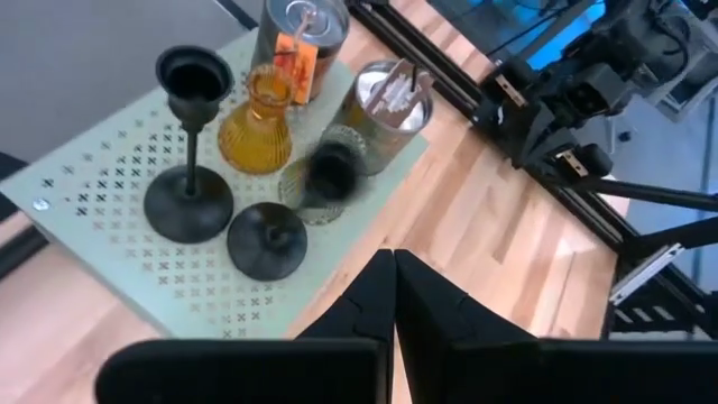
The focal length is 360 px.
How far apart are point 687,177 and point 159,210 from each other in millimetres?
3461

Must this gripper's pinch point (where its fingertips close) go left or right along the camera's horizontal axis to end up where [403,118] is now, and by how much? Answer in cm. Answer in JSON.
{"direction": "right", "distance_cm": 2.5}

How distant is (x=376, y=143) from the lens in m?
0.327

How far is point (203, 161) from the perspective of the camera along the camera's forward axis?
12.80 inches

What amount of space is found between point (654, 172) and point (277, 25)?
119.14 inches

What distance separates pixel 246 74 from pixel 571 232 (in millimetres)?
660

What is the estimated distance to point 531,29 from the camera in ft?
8.297

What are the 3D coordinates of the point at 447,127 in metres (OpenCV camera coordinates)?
(0.160, -0.146, 0.678)

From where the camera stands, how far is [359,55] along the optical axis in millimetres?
660

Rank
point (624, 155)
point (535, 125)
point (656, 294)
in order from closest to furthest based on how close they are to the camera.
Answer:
point (535, 125), point (656, 294), point (624, 155)

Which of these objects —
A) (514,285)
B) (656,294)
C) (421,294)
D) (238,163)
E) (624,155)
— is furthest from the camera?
(624,155)

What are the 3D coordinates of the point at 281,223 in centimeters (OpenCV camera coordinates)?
(-6.7, 1.5, 30.4)

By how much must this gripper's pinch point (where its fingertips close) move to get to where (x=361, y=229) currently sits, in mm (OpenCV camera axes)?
(-10, 5, 253)

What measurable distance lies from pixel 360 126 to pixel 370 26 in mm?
462

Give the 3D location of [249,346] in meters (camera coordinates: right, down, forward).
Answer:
(-0.011, 0.014, 0.035)

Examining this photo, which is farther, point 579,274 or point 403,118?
point 579,274

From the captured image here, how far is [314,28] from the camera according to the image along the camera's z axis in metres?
0.311

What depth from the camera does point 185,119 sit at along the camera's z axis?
17.9cm

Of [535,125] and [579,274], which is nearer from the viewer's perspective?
[535,125]

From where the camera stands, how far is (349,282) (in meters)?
0.500

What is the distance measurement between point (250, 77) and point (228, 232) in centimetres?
12.7

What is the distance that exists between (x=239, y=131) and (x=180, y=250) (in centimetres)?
11.1

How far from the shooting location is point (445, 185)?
0.628m

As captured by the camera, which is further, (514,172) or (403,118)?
(514,172)

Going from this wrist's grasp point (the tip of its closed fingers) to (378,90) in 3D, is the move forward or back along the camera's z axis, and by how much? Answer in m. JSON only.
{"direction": "forward", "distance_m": 0.176}

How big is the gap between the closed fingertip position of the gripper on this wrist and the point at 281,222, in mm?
210

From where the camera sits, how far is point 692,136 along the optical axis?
9.505 ft
